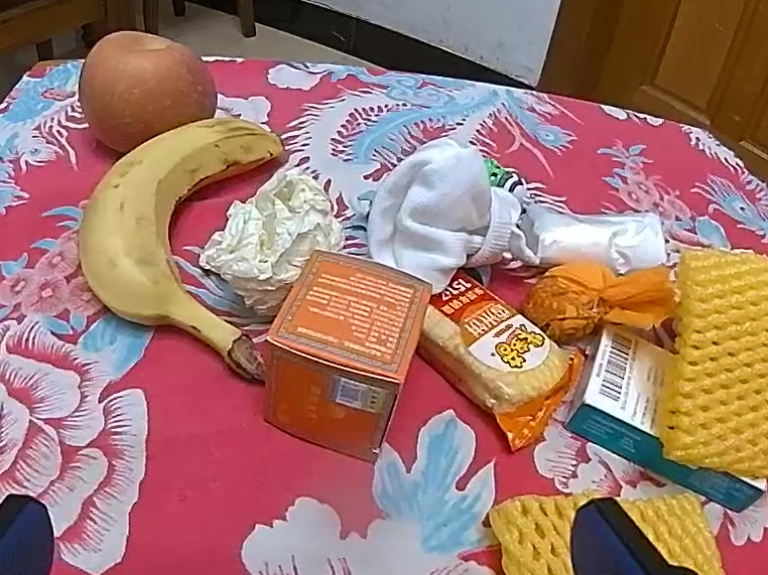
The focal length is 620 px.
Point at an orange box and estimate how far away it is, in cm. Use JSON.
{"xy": [347, 331], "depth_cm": 19.3}
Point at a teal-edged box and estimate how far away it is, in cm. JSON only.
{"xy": [621, 386], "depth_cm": 22.0}
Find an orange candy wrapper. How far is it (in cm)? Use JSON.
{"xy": [576, 295], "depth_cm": 24.8}
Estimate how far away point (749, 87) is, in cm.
121.3
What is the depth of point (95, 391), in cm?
22.0
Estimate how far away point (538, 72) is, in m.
1.42
